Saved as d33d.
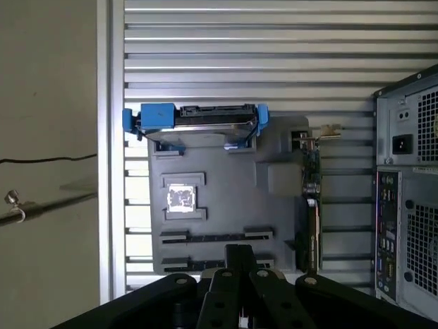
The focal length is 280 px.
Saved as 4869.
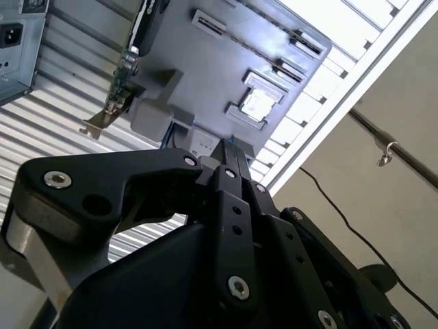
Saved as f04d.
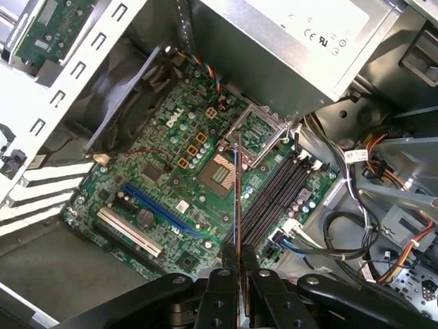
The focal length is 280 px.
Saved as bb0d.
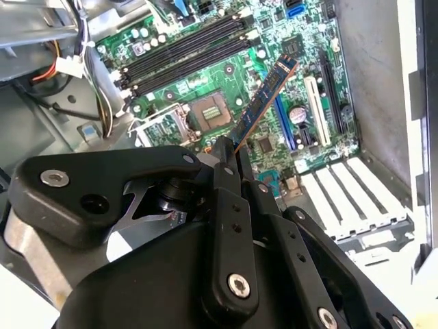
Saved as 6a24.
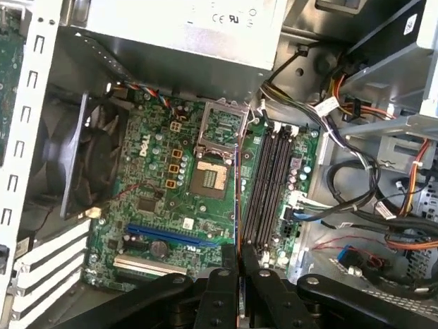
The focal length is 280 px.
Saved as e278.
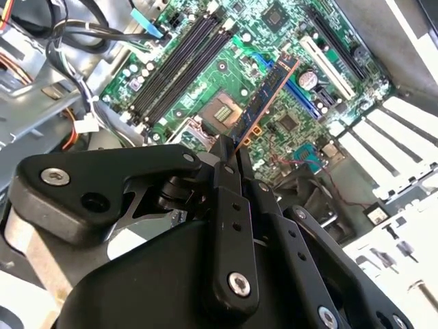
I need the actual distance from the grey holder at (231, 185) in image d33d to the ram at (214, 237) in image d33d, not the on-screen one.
roughly 2.9 in
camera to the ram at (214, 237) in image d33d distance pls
roughly 14.4 in
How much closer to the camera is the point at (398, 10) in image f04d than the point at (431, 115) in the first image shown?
4.1 in
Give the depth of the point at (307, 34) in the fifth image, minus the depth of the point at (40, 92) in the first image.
-31.8 in
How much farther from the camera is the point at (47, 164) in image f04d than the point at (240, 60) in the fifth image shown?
1.6 in
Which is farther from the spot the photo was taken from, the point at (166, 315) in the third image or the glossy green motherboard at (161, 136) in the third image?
the glossy green motherboard at (161, 136) in the third image
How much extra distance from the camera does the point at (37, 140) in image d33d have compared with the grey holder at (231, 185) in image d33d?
roughly 30.4 in
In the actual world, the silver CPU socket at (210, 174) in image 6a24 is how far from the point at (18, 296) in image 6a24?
roughly 8.4 in
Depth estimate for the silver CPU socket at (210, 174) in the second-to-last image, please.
roughly 13.2 in
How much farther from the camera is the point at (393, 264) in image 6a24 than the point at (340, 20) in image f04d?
6.4 in
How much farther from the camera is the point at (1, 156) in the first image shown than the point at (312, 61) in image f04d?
37.5 in
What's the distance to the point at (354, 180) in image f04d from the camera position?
roughly 12.5 in
